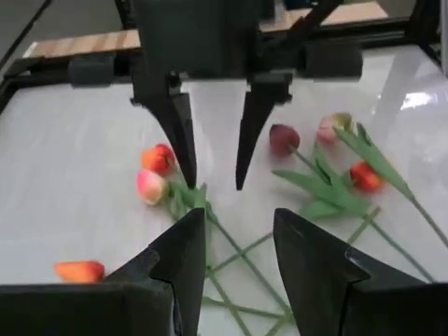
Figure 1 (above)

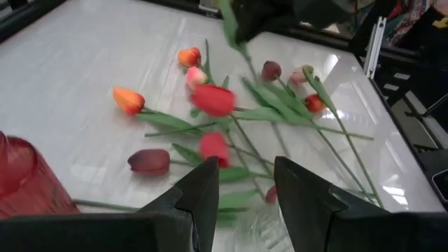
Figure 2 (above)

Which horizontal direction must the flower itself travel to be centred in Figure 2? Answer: right
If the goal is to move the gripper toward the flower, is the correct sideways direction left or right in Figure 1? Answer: left
